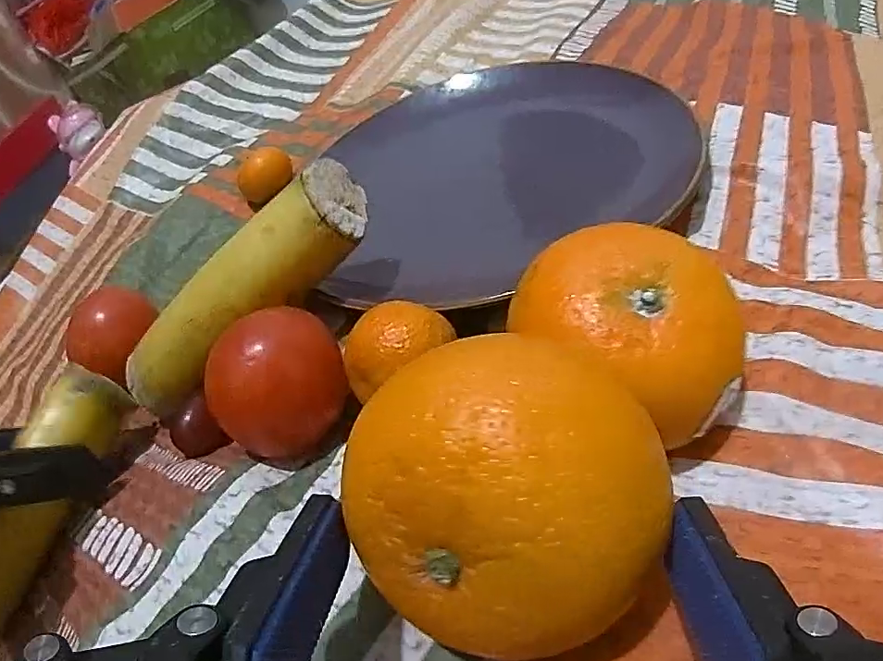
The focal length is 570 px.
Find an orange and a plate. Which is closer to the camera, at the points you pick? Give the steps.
Orange: at (506, 495), depth ≈ 9.1 cm
Plate: at (485, 165), depth ≈ 25.4 cm
Depths: 9.1 < 25.4
Closer: orange
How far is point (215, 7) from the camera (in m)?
1.251
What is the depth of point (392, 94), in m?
0.315
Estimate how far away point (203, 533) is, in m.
0.147
